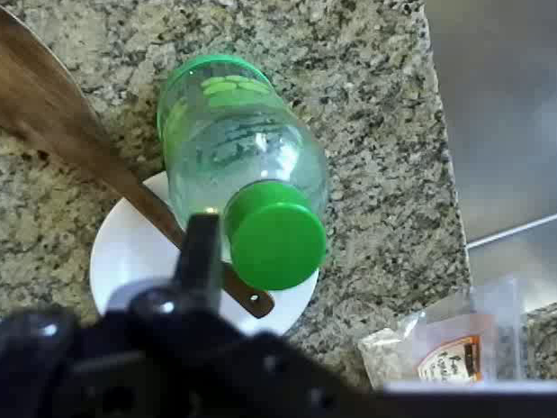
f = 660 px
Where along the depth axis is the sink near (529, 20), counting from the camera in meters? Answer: 0.710 m.
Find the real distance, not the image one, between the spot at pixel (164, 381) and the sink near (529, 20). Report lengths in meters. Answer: 0.702 m.
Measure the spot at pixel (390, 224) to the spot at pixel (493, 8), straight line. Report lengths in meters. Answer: 0.284 m.
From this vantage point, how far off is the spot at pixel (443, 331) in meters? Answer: 0.644 m.
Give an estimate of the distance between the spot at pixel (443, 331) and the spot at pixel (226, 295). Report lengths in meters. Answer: 0.221 m.
